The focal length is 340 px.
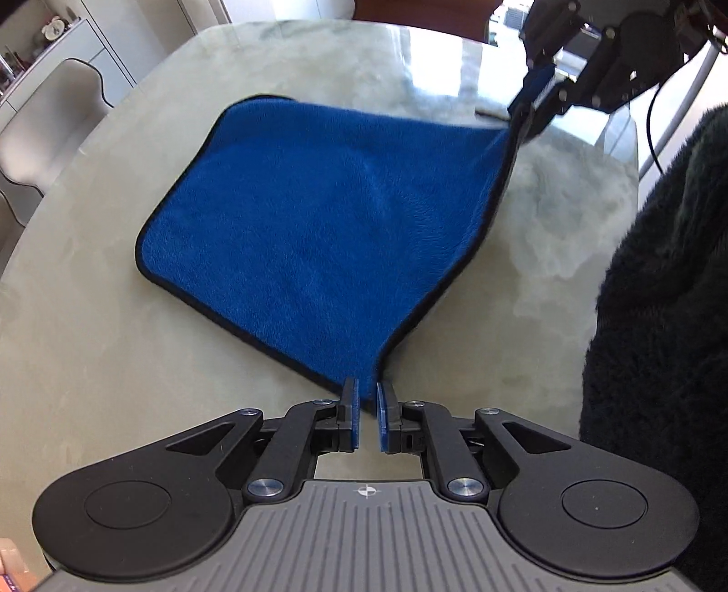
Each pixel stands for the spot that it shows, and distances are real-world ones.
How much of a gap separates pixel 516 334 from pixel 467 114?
0.793 feet

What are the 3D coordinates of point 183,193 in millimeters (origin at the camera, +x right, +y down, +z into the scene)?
(-197, -120, 315)

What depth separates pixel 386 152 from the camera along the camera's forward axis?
11.71 inches

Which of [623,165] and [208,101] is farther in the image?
[208,101]

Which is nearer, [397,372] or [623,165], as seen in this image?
[397,372]

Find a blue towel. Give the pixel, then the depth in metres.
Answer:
[328, 218], 0.279 metres

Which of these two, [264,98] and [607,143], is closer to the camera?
[607,143]

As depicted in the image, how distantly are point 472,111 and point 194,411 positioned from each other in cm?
40.0

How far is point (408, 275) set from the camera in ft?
0.83

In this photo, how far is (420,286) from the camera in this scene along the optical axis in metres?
0.25

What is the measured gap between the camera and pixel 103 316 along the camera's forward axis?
283 millimetres

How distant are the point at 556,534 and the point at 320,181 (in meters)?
0.30

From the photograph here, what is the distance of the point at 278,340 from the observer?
0.25 meters

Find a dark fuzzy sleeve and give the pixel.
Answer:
[673,318]

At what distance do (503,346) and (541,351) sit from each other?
0.03m

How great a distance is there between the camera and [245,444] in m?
0.08

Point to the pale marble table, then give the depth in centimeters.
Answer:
[113, 342], 27.0 centimeters

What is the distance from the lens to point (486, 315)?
0.24 meters

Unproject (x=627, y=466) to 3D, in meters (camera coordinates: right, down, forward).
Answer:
(0.060, 0.037, 0.053)

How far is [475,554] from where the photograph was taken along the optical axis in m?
0.04
